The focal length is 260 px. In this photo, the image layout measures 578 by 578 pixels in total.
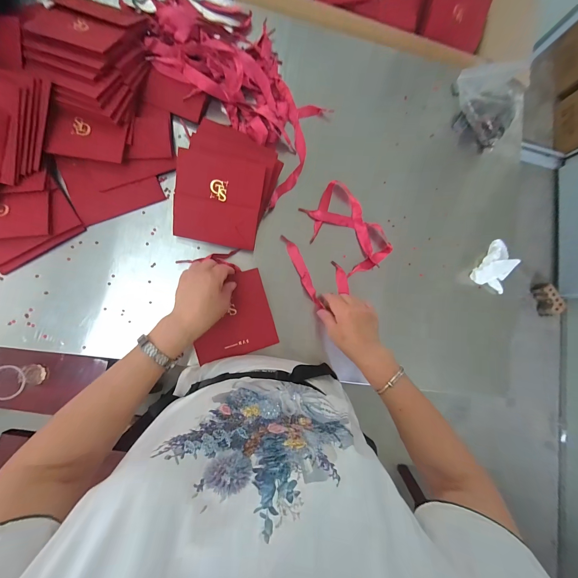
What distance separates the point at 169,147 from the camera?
17.87 inches

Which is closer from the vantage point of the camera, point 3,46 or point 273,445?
point 273,445

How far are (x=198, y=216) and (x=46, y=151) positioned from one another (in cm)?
25.7

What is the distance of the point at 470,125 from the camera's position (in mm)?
559

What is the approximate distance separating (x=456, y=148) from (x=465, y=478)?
614mm

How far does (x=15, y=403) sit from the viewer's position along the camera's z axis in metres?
0.583

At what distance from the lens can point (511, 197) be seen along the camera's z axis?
590 mm

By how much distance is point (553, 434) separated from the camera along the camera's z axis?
1470mm

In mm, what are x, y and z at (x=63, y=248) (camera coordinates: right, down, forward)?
(-374, -67, 424)

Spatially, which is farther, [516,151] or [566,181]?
[566,181]

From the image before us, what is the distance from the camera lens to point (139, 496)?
17.2 centimetres

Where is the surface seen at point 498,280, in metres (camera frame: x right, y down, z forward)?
(0.436, -0.017, 0.532)

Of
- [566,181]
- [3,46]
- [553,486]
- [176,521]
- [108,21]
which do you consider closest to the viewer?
[176,521]

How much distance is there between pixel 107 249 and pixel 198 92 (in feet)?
1.042

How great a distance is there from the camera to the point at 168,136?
454mm

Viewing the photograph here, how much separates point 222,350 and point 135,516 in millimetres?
281

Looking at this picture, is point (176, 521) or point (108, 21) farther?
point (108, 21)

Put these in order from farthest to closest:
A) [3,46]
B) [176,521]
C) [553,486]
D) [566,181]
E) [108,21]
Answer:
[566,181]
[553,486]
[108,21]
[3,46]
[176,521]

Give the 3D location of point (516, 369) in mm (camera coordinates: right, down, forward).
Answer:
(1320, 467, 1482)

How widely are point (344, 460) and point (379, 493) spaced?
0.110ft

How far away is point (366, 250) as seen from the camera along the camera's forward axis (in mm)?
506

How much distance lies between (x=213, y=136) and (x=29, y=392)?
727 millimetres

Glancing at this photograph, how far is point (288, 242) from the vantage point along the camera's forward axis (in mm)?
481
